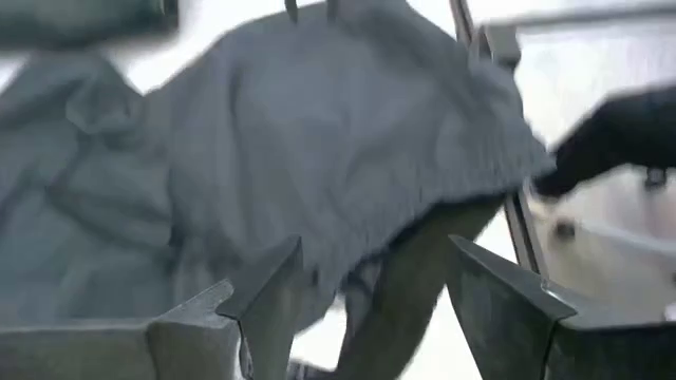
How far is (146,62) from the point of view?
0.36 meters

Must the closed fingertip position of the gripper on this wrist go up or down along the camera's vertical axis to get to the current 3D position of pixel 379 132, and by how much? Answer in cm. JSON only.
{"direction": "up", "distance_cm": 7.1}

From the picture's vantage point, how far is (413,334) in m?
0.25

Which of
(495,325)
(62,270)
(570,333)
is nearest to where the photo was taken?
(570,333)

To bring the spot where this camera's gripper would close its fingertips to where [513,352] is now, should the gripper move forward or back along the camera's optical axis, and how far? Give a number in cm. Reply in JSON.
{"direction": "back", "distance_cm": 4.0}

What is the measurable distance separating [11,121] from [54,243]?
12.5 centimetres

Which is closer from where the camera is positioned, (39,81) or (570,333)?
(570,333)

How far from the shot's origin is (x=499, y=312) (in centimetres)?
7.5

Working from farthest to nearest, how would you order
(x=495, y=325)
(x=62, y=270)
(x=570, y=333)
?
(x=62, y=270)
(x=495, y=325)
(x=570, y=333)

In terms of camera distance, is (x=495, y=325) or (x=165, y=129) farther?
(x=165, y=129)

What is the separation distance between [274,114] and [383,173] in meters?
0.11

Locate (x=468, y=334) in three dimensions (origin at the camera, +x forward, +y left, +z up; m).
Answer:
(0.089, -0.033, -0.037)

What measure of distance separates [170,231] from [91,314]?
7.8cm

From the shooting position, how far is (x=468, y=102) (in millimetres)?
297

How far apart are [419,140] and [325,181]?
0.286ft

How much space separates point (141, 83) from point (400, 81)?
0.879 feet

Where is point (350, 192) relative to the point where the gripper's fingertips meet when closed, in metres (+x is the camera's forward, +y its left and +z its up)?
(0.164, 0.003, 0.019)

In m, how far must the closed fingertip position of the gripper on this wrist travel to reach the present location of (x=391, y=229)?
0.15

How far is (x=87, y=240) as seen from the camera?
10.87 inches

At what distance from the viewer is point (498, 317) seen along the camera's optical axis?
75 millimetres

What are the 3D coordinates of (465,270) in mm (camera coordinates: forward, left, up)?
(90, -33, -20)

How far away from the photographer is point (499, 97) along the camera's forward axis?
29.1 cm

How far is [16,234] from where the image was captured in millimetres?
273

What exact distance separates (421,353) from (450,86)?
0.737ft

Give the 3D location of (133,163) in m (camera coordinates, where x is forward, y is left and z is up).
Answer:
(0.296, 0.181, 0.026)

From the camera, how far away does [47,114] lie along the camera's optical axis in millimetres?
311
